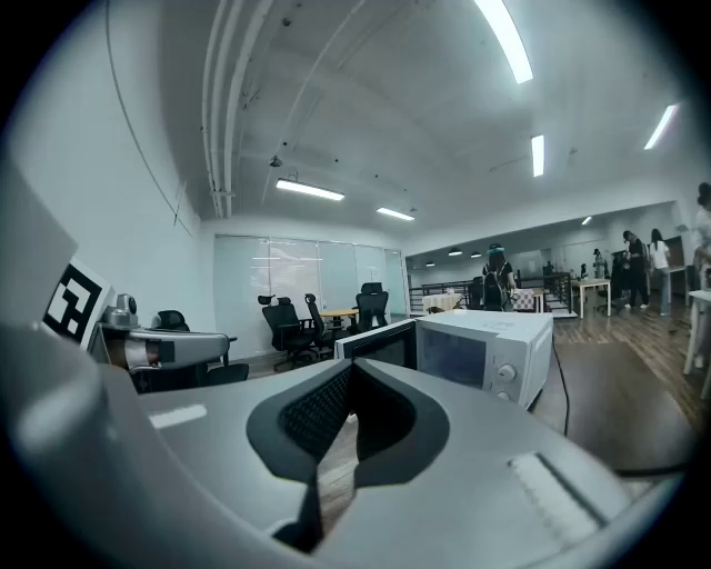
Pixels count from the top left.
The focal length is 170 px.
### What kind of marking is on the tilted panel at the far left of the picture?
A blocky black-and-white square marker

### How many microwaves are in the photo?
There is one microwave.

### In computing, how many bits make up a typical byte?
Eight bits

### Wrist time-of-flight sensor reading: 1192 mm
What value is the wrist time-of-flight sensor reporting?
1192 mm

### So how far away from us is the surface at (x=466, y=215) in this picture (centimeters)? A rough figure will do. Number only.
393

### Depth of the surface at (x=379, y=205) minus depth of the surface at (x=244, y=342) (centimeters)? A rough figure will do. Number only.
185

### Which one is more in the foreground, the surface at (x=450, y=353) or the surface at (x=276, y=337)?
surface at (x=450, y=353)

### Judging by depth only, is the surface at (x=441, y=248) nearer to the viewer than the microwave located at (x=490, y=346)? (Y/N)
N

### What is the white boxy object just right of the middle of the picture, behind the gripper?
It is a microwave with its door open.

